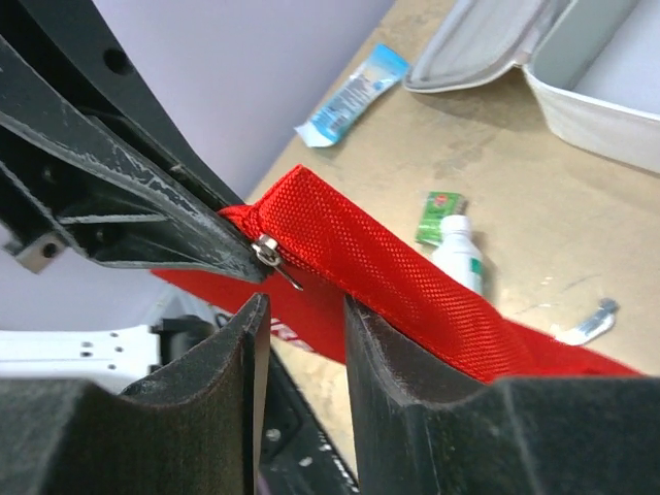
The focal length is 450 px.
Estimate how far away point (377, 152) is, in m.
0.578
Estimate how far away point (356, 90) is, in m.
0.632
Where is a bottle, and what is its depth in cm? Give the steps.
Position in the image: (456, 257)
Endpoints: (432, 254), (481, 254)
Apparent span = 481 - 432 = 49 px
True span ≈ 4.3 cm
Depth = focal length * true span / apparent span = 450 * 4.3 / 49 = 39.5 cm
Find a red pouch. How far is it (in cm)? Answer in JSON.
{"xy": [347, 257], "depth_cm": 12.5}
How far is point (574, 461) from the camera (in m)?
0.031
